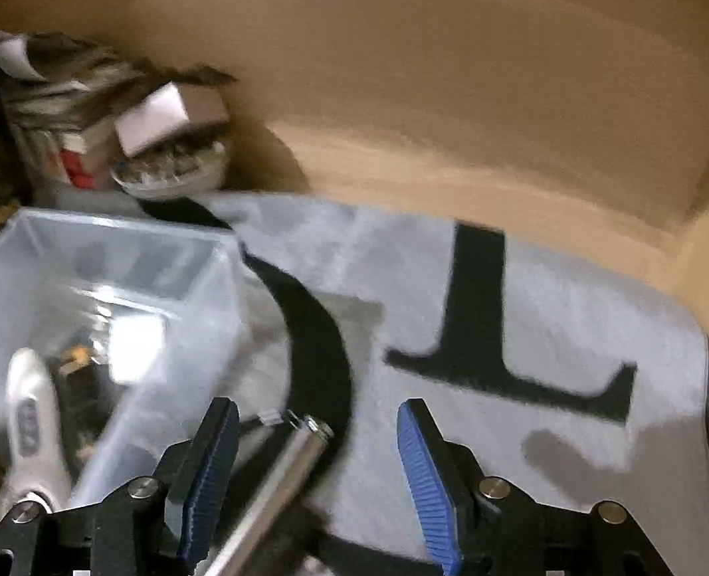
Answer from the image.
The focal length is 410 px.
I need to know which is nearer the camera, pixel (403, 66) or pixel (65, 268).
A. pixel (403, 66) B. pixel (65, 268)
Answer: B
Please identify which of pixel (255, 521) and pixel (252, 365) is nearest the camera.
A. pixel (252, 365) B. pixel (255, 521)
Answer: B
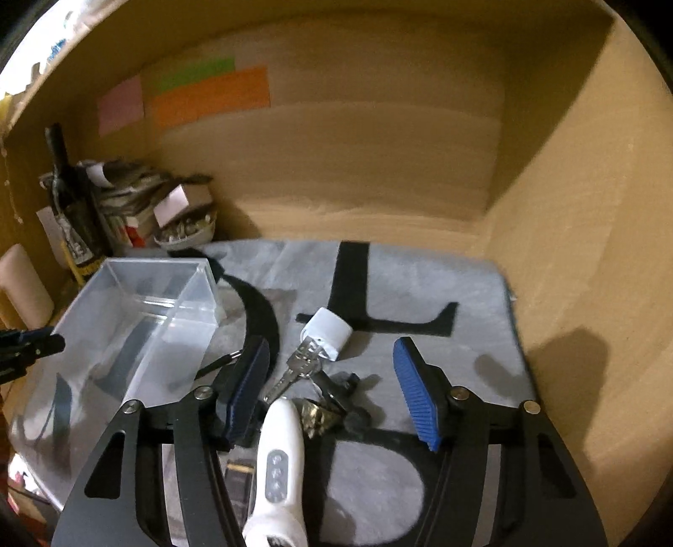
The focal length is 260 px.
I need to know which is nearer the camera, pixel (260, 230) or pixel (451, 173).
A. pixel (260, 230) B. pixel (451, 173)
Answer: B
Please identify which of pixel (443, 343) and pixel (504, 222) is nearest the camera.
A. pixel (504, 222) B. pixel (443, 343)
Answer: B
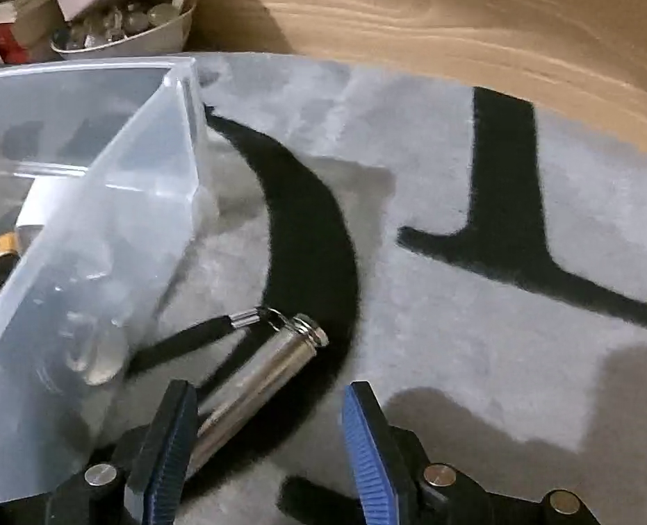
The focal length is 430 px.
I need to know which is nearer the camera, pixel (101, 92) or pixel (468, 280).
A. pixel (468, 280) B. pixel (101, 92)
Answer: B
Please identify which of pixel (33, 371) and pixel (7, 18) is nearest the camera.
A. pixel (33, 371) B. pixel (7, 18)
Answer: A
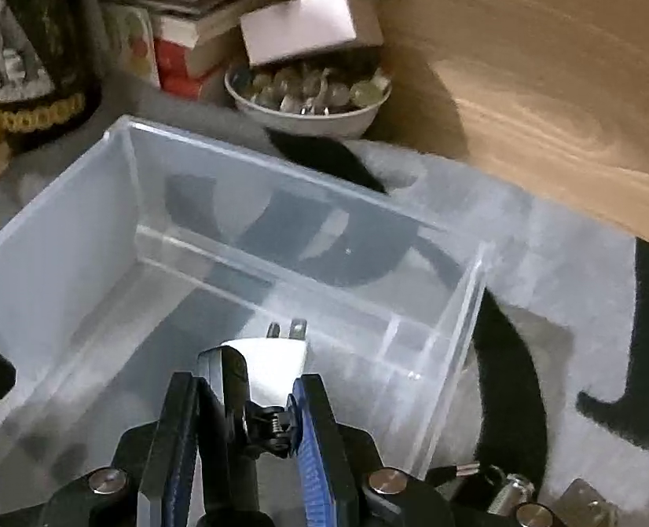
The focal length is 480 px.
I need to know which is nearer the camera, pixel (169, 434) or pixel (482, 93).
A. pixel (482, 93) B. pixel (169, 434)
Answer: B
